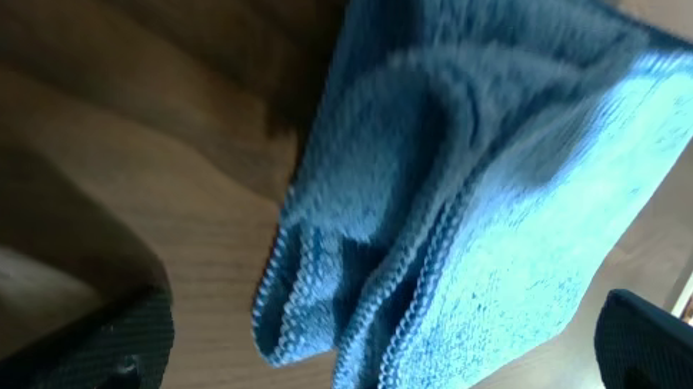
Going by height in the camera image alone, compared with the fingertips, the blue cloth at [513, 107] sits higher.
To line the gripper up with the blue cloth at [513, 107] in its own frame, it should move 1.1 in to the right and 1.5 in up.
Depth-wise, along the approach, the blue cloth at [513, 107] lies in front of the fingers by 0.6 in.
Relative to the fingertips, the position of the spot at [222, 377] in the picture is lower.
